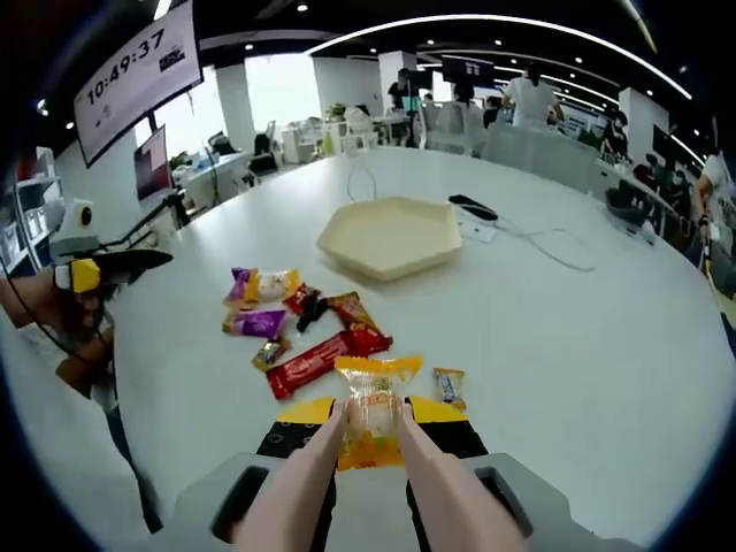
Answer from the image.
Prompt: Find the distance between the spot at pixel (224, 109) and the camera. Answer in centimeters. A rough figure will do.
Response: The spot at pixel (224, 109) sits about 305 cm away.

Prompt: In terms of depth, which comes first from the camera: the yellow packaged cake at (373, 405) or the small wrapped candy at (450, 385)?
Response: The closer one is the yellow packaged cake.

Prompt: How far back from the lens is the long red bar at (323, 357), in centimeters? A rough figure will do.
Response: The camera is 22 cm from the long red bar at (323, 357).

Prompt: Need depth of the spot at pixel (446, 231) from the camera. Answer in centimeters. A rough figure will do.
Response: I'd say 35 cm.

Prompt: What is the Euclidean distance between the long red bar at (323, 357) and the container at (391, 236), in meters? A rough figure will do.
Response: It's about 0.23 m.

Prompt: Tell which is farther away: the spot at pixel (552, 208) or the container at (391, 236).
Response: Probably the spot at pixel (552, 208).

